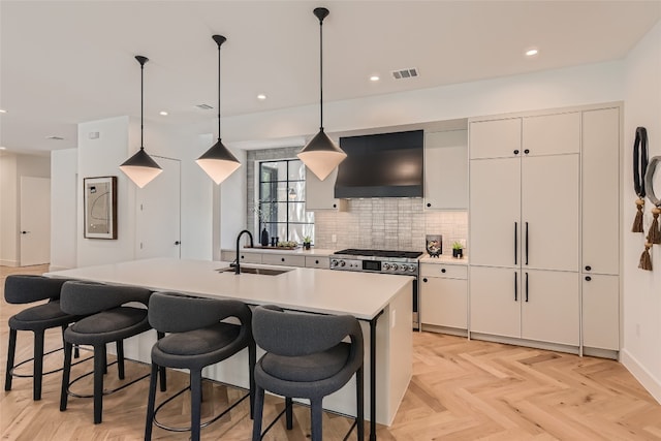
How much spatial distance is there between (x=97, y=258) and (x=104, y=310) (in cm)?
374

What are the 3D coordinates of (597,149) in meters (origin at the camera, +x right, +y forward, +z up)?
(2.54, 3.30, 0.68)

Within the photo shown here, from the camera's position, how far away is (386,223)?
4.88 m

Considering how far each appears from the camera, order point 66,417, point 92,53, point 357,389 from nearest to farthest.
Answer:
point 357,389
point 66,417
point 92,53

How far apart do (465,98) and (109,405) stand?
4303 millimetres

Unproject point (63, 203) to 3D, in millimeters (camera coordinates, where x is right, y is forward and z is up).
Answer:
(-5980, 7766, 370)

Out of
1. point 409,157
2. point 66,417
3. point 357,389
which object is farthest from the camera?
point 409,157

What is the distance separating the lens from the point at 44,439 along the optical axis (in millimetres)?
2137

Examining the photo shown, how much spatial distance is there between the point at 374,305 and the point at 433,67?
102 inches

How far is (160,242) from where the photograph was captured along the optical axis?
5.69 metres

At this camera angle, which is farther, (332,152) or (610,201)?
(610,201)

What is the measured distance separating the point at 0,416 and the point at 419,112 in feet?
14.8

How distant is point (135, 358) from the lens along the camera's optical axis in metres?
3.26

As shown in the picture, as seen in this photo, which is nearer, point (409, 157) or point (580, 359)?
point (580, 359)

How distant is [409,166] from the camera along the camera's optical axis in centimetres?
431

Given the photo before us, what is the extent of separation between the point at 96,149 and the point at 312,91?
3.73m

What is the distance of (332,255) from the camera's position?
4465 mm

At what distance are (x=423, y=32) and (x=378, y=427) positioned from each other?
2.94 m

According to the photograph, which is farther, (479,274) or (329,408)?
(479,274)

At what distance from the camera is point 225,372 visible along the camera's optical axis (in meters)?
2.82

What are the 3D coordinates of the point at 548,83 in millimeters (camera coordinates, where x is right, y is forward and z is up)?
(2198, 3488, 1382)

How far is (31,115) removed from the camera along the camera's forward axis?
5215 millimetres

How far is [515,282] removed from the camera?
363 centimetres
